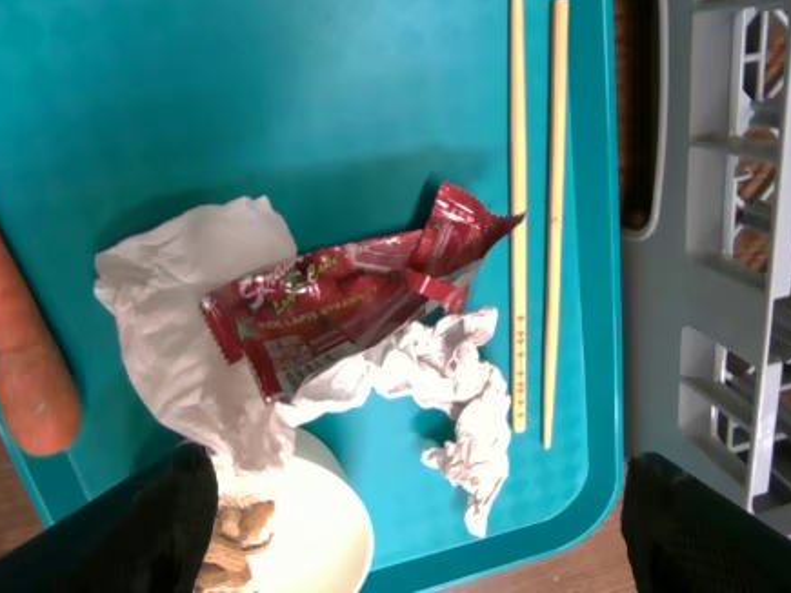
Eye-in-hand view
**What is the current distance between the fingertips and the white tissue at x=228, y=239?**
Approx. 18.6 cm.

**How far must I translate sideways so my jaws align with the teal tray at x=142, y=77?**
11.4 cm to the left.

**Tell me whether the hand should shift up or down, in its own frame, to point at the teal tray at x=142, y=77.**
Up.

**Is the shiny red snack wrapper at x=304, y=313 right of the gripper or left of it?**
Left.

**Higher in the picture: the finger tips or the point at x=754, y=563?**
The finger tips.

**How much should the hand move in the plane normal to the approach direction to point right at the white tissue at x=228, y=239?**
8.4 cm to the left / 2.9 cm down.

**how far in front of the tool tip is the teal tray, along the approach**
Approx. 17.8 cm.

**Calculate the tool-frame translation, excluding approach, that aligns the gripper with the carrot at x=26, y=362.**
16.5 cm to the left / 7.1 cm down.

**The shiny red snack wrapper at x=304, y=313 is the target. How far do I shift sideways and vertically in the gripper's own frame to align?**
5.0 cm to the left / 5.6 cm down.

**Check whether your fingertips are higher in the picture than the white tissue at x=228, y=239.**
No.

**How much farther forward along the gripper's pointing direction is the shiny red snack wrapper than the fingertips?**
Approx. 14.6 cm.

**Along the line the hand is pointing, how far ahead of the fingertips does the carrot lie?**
Approx. 13.1 cm.

